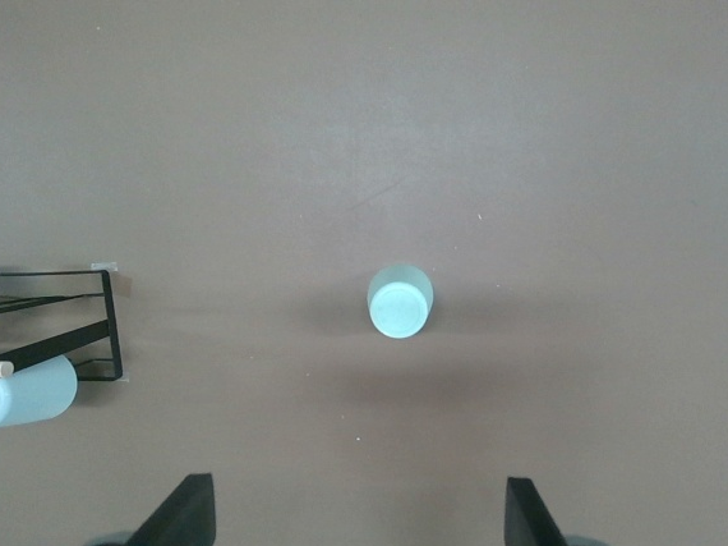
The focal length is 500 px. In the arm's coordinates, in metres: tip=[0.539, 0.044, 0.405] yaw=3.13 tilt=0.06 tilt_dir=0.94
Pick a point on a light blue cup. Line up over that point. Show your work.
Light blue cup: at (401, 293)
Where the gripper would land: (394, 315)
Gap right in the image ≈ 0.007 m
Gap up in the image ≈ 0.023 m
Image right, in the arm's axes = (cos(yaw), sin(yaw)) = (cos(3.13), sin(3.13)) = (-1.000, 0.012)
Image up, in the arm's axes = (-sin(yaw), cos(yaw)) = (-0.012, -1.000)
Move = gap right × image right + gap up × image up = 0.007 × (-1.000, 0.012) + 0.023 × (-0.012, -1.000) = (-0.007, -0.023) m
Target = tip + move = (0.539, 0.044) + (-0.007, -0.023) = (0.532, 0.021) m
Length of the move = √((-0.007)² + (-0.023)²) = 0.024 m
Lined up before moving (within 0.02 m)? 0.024 ≥ 0.02, so no
